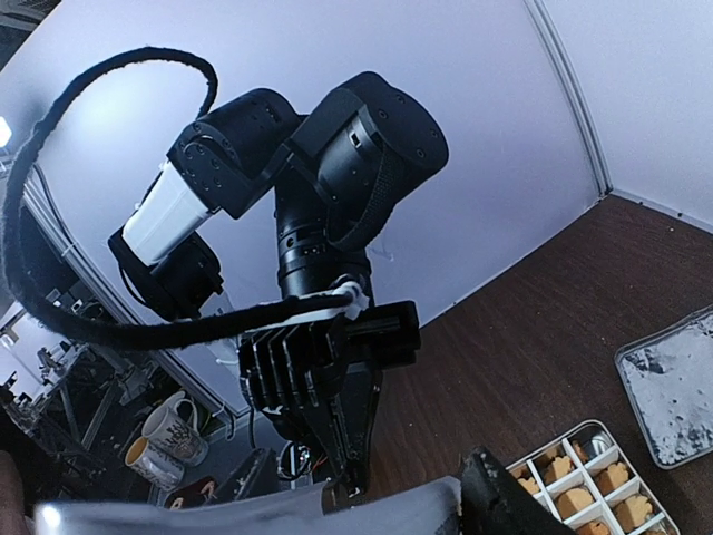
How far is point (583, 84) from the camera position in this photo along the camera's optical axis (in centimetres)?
60.9

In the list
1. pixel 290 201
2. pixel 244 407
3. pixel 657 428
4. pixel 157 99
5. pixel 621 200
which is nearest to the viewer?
pixel 290 201

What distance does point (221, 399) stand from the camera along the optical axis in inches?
30.57

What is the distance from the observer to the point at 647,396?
1.151 ft

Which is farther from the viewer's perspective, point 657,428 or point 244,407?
point 244,407

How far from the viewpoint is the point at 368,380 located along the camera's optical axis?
0.619ft

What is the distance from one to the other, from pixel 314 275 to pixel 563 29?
704mm

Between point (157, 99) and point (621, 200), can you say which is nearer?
point (157, 99)

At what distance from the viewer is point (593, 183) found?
2.397 ft

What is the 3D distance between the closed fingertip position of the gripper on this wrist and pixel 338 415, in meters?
0.099

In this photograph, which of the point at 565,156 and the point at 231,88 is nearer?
the point at 231,88

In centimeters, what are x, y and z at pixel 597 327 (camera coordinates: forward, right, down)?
(48.1, 34.9, 9.3)

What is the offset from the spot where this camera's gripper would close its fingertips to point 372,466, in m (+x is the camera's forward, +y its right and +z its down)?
(0.424, 0.014, 0.250)

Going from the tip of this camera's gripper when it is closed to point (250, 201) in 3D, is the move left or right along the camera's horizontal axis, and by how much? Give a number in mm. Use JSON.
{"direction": "left", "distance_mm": 72}

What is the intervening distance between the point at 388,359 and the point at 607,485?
0.303 meters

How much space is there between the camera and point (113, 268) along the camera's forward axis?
62.6cm

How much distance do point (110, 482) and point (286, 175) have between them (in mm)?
3126

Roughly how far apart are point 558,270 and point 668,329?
0.838ft

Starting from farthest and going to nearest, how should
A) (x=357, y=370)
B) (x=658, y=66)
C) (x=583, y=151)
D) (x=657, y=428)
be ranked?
1. (x=583, y=151)
2. (x=658, y=66)
3. (x=657, y=428)
4. (x=357, y=370)

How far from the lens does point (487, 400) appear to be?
50.5 cm

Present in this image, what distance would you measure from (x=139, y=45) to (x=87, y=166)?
0.240 metres

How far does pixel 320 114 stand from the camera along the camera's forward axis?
0.627 feet

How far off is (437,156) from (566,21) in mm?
626

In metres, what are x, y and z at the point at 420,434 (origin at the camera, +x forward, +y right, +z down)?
(0.522, 0.087, 0.253)

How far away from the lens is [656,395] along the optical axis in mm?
344

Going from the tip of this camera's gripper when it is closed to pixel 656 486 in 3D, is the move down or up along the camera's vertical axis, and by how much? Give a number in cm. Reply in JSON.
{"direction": "down", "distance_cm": 18.1}

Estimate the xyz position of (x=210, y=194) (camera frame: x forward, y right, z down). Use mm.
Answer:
(240, -103, -47)
